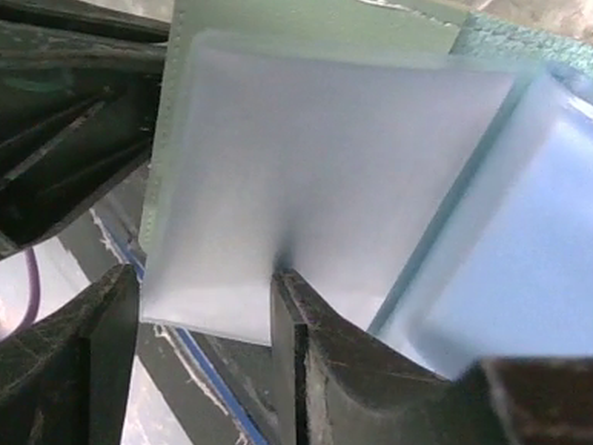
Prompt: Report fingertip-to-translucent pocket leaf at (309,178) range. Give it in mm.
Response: 35 millimeters

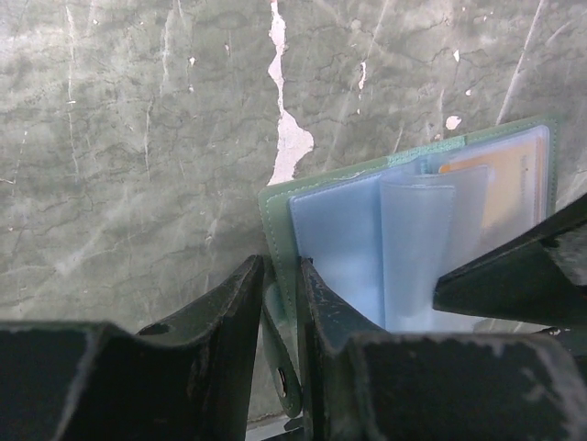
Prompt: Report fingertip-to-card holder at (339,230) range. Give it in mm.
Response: 26 millimeters

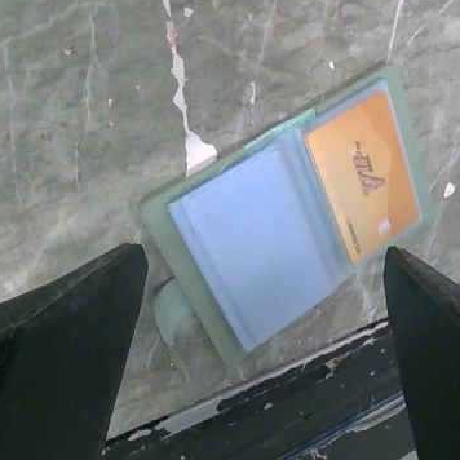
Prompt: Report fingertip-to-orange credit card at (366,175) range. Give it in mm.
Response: 143 millimeters

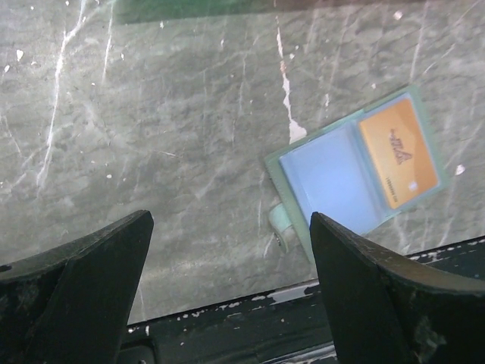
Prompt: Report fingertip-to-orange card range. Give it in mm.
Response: 186 millimeters

